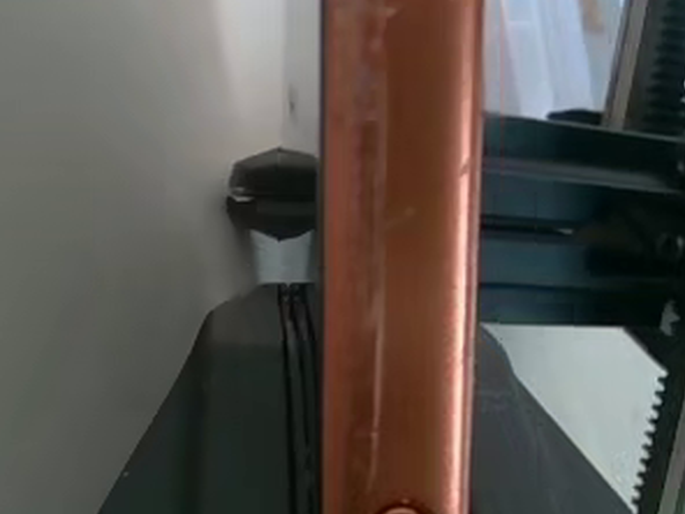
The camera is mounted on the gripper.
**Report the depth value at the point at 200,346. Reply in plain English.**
The camera's distance to the point at 200,346 comes out to 7.8 cm.

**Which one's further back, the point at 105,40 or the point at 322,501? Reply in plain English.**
In terms of distance to the camera, between the point at 105,40 and the point at 322,501 the larger belongs to the point at 105,40.

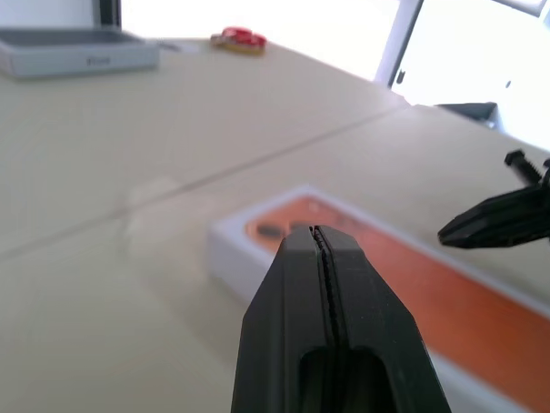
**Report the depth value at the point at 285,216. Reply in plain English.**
The camera's distance to the point at 285,216 comes out to 20.9 cm.

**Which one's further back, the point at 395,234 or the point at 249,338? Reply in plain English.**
In terms of distance to the camera, between the point at 395,234 and the point at 249,338 the larger belongs to the point at 395,234.

